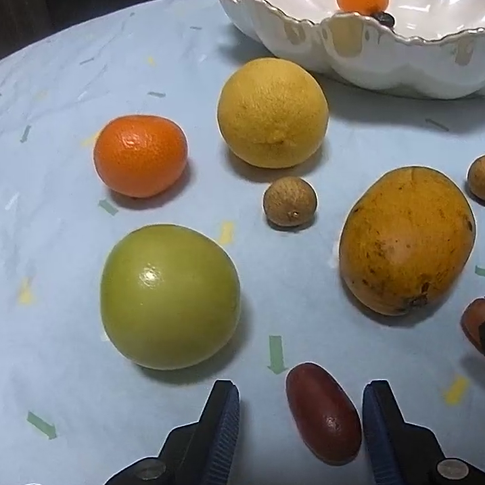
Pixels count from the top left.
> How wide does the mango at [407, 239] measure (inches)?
1.8 inches
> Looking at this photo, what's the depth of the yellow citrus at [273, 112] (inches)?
6.7 inches
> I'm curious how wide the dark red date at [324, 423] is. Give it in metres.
0.019 metres
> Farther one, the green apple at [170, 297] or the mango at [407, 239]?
The mango
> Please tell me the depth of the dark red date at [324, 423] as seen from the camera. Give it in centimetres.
11.8 centimetres
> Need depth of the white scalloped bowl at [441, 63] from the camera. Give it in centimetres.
18.7 centimetres
